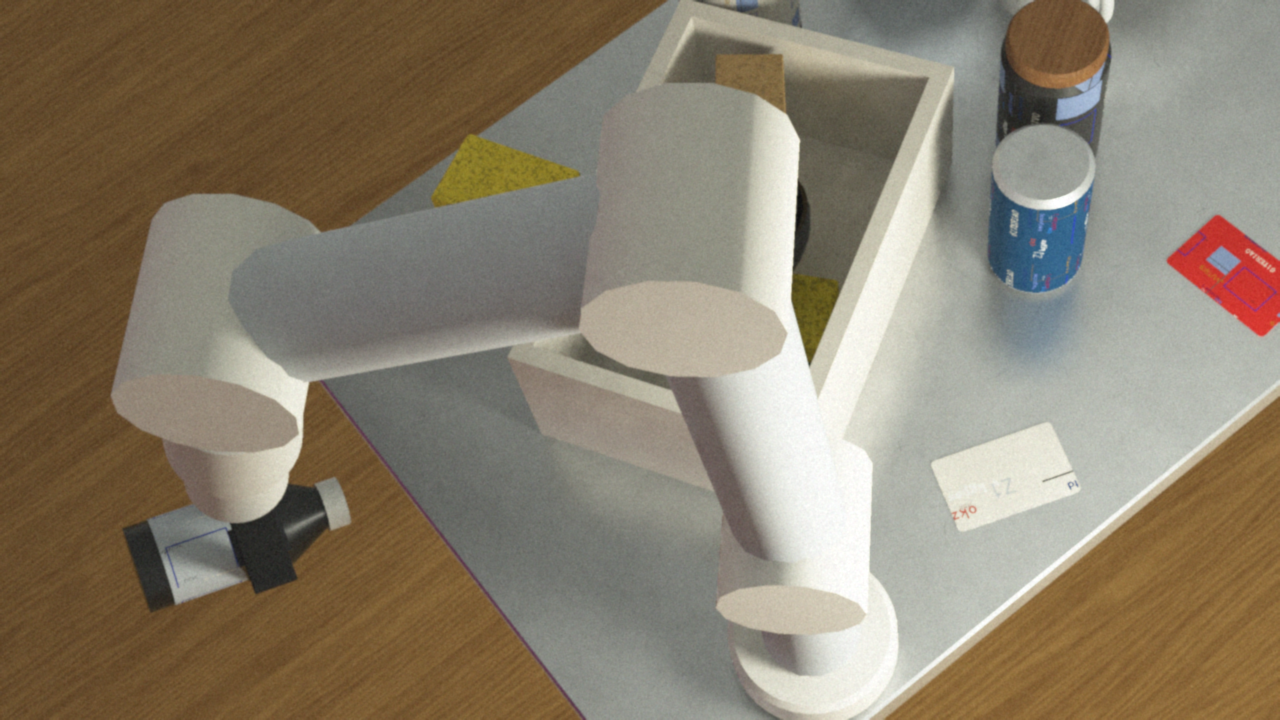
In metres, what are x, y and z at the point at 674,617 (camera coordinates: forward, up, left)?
(1.233, -0.171, -0.023)

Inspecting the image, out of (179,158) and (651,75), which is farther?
(179,158)

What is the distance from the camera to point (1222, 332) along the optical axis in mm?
1270

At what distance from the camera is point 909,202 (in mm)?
1248

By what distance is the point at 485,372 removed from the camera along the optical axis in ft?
4.381

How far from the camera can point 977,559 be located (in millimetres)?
1222

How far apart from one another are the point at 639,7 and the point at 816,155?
1086 millimetres

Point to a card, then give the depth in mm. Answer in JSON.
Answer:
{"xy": [1232, 273], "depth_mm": 1288}

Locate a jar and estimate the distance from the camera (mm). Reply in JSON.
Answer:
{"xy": [1054, 69], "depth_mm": 1224}

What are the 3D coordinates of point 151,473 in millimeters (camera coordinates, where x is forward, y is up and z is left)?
(2200, -134, 579)

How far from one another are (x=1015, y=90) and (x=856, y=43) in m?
0.113

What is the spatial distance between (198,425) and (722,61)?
1.883 feet

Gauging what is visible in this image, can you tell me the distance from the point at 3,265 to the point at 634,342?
1821 millimetres

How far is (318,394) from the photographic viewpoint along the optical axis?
2217 millimetres

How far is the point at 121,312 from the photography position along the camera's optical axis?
230.8 cm

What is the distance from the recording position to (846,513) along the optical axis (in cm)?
100.6

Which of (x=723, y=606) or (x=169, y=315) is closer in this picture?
(x=169, y=315)

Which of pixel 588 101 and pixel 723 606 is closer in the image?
pixel 723 606

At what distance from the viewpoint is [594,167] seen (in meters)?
1.401
